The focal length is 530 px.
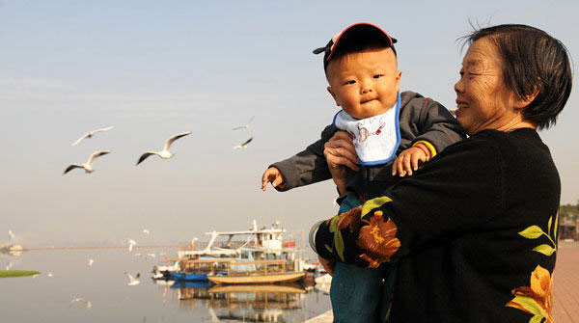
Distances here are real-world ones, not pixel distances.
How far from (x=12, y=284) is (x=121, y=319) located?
4652 cm

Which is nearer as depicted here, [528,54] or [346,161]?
[528,54]

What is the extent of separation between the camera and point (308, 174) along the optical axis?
2.06 metres

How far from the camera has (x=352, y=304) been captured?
1491 mm

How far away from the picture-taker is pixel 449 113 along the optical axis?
173 centimetres

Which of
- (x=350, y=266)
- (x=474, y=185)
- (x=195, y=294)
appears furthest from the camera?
(x=195, y=294)

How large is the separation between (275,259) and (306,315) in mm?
13753

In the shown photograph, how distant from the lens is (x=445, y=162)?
121cm

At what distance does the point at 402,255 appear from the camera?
1.22m

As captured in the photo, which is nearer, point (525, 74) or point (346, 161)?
point (525, 74)

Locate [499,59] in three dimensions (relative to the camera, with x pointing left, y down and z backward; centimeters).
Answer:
(-52, -25, -130)

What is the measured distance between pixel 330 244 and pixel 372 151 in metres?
0.46

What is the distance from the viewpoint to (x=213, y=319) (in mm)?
34625

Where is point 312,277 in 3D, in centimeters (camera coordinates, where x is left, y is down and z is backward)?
(-212, 1085, -4928)

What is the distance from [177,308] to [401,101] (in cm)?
4280

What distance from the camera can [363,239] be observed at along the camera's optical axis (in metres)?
1.25

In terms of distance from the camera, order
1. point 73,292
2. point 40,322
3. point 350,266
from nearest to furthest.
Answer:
point 350,266
point 40,322
point 73,292

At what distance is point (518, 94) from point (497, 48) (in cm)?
13

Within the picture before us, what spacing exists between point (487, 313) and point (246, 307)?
3972 cm

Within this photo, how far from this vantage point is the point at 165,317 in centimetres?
3853

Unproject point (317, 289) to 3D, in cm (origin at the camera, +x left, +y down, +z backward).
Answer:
(-249, 1161, -4756)

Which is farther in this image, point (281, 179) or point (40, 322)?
point (40, 322)

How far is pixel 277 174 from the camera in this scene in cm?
206
